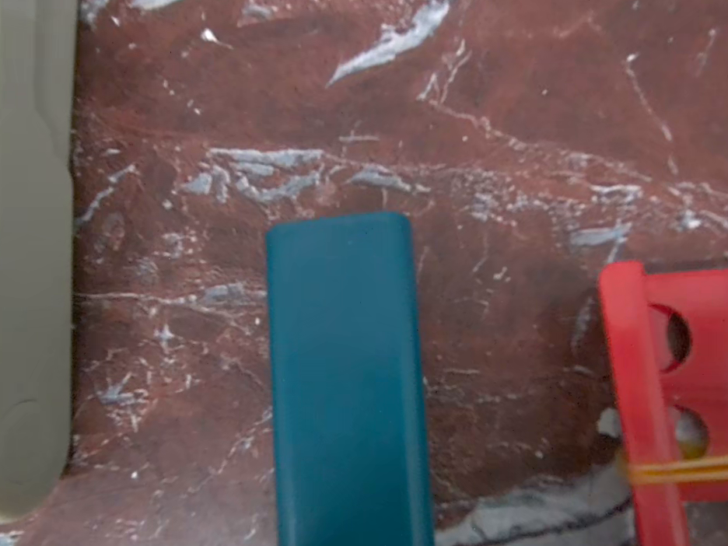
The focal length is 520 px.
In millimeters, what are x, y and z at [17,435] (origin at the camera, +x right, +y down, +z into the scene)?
(-74, 33, 109)

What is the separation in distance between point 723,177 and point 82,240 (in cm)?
15.4

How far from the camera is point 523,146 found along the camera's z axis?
0.126 metres

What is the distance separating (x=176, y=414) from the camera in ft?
0.406

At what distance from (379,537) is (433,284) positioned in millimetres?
56

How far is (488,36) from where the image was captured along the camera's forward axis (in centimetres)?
13.2

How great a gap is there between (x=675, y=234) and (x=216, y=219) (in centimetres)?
10.7

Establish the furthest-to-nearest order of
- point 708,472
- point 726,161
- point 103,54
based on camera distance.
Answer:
point 103,54, point 726,161, point 708,472

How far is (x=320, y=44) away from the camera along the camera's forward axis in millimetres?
137

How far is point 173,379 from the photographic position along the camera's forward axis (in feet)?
0.412

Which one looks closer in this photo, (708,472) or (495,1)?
(708,472)

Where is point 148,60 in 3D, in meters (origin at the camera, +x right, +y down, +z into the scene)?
(-0.057, -0.051, 0.142)

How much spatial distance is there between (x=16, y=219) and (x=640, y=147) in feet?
0.456

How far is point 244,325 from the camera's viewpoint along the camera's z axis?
12.6 centimetres

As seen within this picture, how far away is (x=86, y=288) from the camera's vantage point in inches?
5.21

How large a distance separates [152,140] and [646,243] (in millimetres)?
122

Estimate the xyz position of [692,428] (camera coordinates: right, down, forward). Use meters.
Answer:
(0.070, 0.031, 0.109)

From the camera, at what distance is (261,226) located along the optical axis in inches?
5.12

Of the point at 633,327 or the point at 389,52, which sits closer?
the point at 633,327

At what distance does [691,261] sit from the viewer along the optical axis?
117mm

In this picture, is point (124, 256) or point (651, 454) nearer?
point (651, 454)

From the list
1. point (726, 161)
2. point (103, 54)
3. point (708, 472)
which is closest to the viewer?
point (708, 472)
